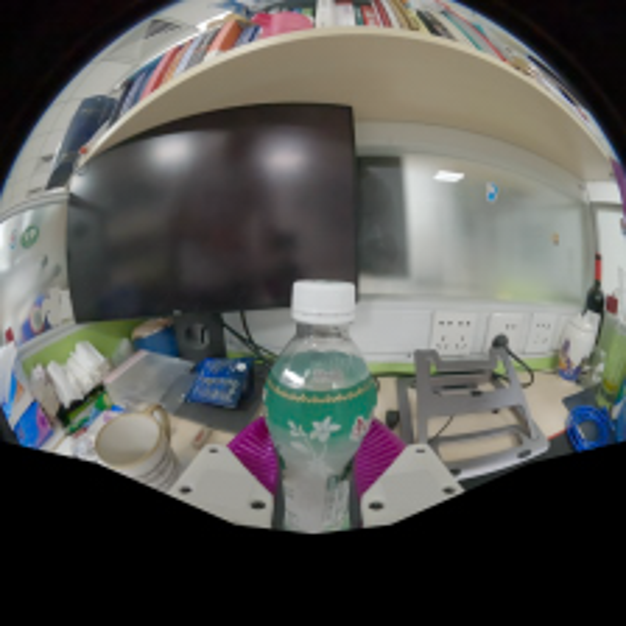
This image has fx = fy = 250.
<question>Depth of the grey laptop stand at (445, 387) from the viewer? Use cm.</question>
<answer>31.6</answer>
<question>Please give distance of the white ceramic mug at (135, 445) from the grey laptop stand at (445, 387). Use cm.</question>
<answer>42.6</answer>
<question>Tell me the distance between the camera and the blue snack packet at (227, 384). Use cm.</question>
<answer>35.1</answer>
